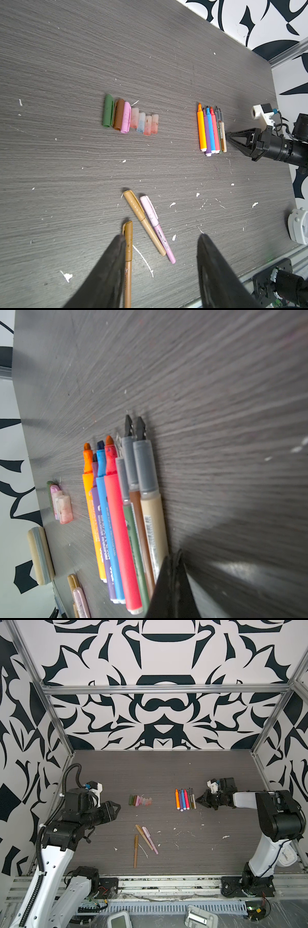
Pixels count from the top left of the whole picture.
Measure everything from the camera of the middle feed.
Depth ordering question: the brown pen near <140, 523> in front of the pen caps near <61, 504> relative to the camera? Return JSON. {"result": true}
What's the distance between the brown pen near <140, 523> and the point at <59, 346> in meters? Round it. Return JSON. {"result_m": 0.21}
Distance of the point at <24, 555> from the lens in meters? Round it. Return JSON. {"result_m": 0.69}
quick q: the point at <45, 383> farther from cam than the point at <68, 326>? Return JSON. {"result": true}
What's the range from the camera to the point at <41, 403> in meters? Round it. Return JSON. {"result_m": 0.34}
